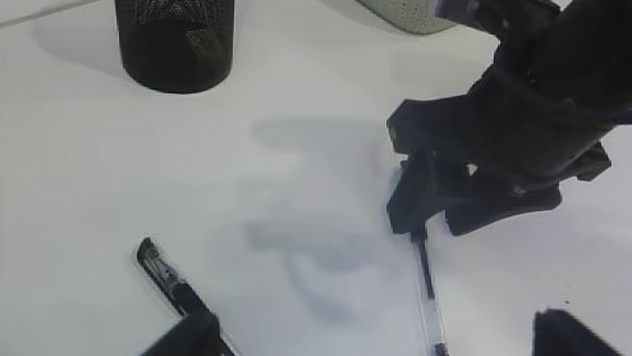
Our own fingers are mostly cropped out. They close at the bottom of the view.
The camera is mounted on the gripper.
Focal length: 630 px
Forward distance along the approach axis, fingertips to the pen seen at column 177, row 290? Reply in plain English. The pen seen at column 177, row 290: 7.9 in.
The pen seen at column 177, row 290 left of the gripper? Yes.
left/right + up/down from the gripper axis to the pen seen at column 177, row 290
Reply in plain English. Move the gripper 4.3 in to the left and 4.1 in down.
